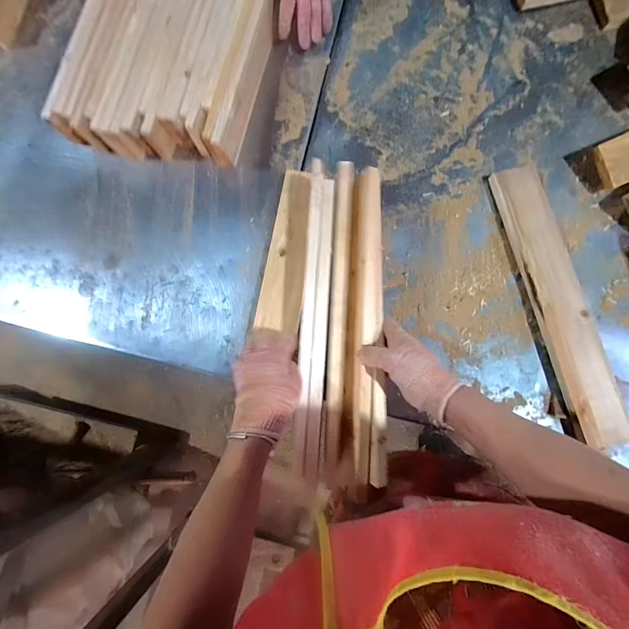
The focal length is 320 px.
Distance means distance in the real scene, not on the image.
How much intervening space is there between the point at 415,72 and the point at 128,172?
636 millimetres

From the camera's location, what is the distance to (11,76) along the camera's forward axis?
2.345 feet

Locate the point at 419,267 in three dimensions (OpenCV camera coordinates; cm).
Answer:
(19.5, -8.7, 59.7)

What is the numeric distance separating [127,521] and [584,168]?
1536 mm

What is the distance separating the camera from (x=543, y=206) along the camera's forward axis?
0.587 m

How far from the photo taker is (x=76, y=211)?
66.2cm

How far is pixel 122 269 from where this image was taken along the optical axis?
2.085 feet

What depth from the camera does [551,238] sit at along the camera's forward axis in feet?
1.904

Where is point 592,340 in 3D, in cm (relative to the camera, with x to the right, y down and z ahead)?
(47.0, 4.5, 54.0)

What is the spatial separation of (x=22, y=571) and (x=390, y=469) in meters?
0.817

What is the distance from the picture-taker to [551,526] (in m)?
0.207

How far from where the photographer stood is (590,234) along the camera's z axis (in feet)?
1.946

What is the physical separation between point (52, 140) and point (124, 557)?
120.4 centimetres

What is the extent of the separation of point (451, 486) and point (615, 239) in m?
0.561

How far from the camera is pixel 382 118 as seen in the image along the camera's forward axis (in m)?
0.648

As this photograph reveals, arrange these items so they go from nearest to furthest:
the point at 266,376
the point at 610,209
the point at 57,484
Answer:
1. the point at 266,376
2. the point at 610,209
3. the point at 57,484

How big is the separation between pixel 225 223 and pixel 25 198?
43.2 centimetres

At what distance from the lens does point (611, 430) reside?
518 mm

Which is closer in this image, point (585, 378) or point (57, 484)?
point (585, 378)

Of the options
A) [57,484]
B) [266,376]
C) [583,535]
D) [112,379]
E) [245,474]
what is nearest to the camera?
[583,535]

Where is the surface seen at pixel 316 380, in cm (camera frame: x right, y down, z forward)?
(0.2, 10.1, 48.5)

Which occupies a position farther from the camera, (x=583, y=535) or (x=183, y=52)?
(x=183, y=52)
